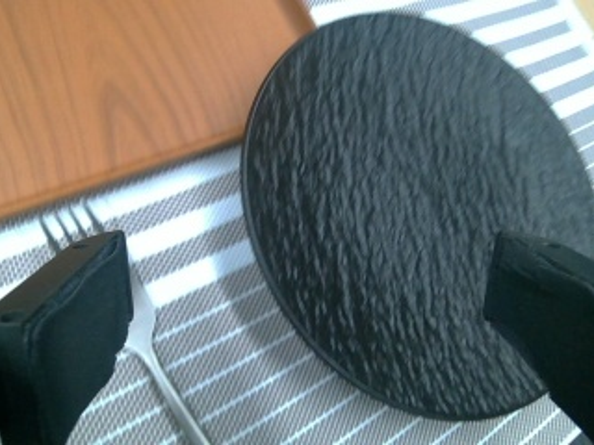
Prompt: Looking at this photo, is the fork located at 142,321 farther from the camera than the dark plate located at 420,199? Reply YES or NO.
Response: NO

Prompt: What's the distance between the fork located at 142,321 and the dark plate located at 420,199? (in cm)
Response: 15.1 centimetres

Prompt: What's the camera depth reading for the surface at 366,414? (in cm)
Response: 18.8 centimetres

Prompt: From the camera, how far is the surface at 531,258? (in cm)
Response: 8.3 centimetres

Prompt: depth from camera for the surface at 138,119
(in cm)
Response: 19.1 centimetres

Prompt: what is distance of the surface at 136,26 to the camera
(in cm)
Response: 20.4 centimetres

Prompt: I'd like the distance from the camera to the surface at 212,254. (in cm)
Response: 18.6 centimetres

